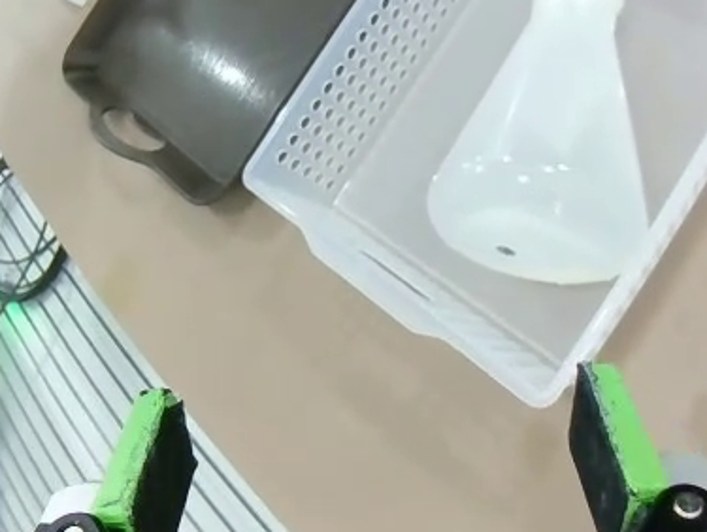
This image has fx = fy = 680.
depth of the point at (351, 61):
38.1 cm.
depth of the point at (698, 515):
8.8 cm.
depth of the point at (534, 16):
34.1 cm.
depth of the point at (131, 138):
55.4 cm.
